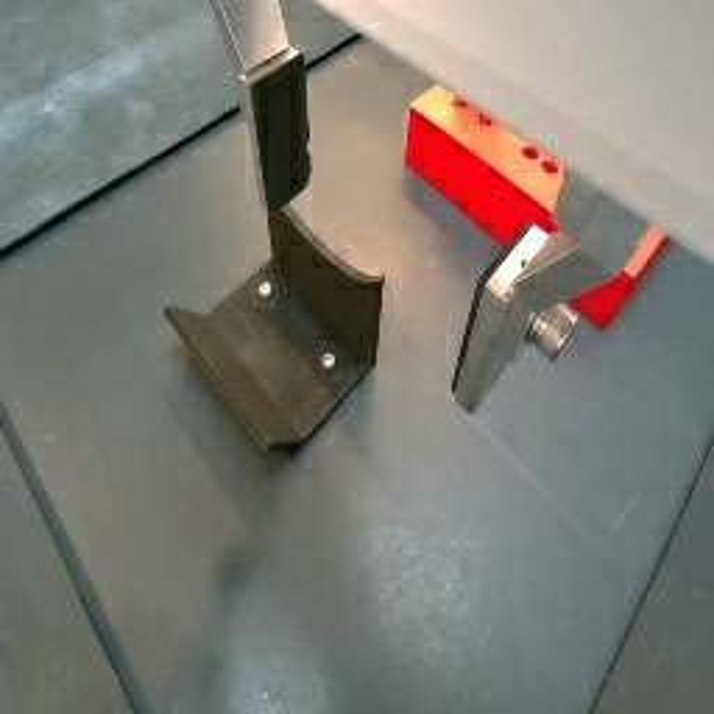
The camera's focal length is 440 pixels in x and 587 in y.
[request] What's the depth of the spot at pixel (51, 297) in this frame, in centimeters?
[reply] 36.9 cm.
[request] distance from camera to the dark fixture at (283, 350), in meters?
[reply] 0.341 m.
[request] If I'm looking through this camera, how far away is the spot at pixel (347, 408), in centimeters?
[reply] 32.7 cm.
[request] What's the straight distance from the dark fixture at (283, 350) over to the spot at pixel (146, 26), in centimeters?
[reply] 30.5 cm.
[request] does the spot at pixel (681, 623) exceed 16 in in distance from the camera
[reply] No.
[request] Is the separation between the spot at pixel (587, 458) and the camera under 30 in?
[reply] Yes.
